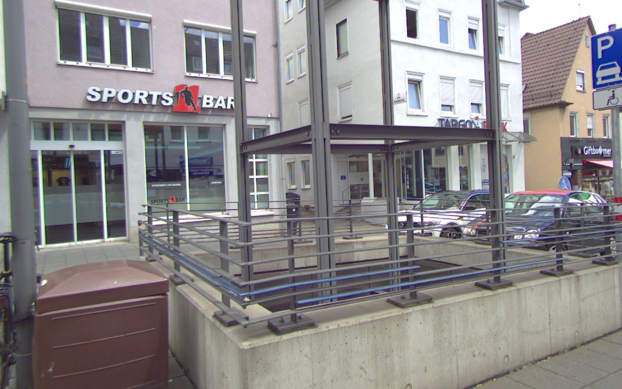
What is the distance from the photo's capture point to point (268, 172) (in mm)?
13362

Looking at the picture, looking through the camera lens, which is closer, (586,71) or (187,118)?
(586,71)

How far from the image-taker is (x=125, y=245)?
33.4ft

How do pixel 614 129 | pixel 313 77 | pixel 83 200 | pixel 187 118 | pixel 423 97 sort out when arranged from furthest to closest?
pixel 614 129 > pixel 423 97 > pixel 187 118 > pixel 83 200 > pixel 313 77

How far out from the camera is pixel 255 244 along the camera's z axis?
35.6 feet

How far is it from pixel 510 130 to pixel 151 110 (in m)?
17.6

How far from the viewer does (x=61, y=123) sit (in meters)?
11.7

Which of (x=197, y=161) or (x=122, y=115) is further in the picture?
(x=197, y=161)

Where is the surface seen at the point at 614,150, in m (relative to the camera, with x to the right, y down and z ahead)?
(19.99, -2.83, 27.12)

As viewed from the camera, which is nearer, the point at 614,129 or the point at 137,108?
the point at 137,108

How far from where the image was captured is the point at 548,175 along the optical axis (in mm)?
23855

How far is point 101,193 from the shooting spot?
10.9 metres

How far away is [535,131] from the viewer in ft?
79.5

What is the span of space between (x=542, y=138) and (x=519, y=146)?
401cm

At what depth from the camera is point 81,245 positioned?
33.2ft

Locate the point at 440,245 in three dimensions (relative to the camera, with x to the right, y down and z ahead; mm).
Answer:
(1976, 756, 6237)

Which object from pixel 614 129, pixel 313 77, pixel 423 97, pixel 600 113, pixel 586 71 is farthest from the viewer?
pixel 614 129

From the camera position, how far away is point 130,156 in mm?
10907

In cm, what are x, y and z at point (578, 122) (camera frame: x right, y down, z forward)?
(1613, -422, 2464)

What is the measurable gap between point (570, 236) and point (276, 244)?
306 inches

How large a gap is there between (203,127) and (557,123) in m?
20.2

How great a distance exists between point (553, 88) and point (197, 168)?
23.7m

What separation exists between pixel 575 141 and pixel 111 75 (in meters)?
25.3
